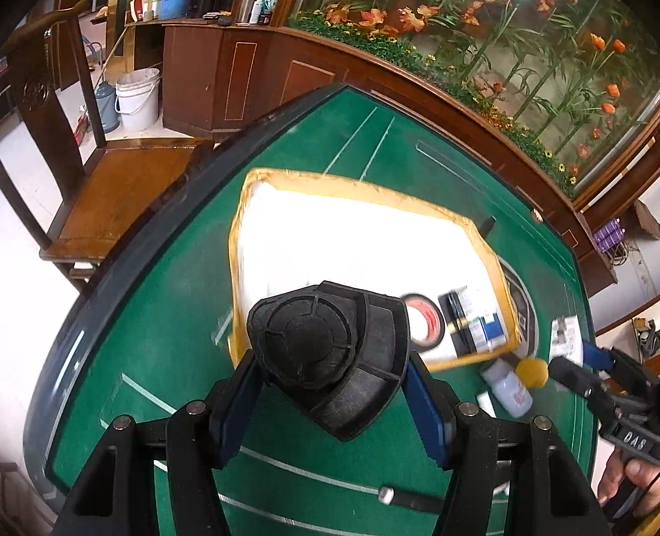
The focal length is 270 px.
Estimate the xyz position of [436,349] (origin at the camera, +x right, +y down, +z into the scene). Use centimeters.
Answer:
(10.6, 8.0, 24.6)

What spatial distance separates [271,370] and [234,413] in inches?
0.97

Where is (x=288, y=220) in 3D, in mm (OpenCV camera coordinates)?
(-42, -48, 268)

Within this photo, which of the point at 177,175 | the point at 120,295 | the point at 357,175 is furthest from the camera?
the point at 177,175

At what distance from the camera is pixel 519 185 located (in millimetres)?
1101

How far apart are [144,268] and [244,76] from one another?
1358 millimetres

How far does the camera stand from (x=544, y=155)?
0.964 meters

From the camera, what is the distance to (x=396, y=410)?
20.7 centimetres

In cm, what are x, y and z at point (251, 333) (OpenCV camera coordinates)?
(-3.1, 2.6, 10.3)

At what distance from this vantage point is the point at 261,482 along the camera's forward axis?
14.6cm

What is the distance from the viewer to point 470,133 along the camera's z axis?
1024 mm

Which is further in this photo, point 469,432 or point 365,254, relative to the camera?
point 365,254

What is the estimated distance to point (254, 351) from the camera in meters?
0.101

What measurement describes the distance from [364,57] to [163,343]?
1.260 meters

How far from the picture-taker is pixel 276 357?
0.322 feet

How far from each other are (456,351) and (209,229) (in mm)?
277

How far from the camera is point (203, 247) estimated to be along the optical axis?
0.228 m

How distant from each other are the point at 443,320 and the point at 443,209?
14.7cm

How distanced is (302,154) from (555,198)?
143.5 centimetres

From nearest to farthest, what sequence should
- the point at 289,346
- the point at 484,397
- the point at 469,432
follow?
the point at 469,432
the point at 289,346
the point at 484,397

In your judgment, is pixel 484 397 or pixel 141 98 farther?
pixel 141 98

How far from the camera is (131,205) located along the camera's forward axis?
19.40 inches

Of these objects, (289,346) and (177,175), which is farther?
(177,175)
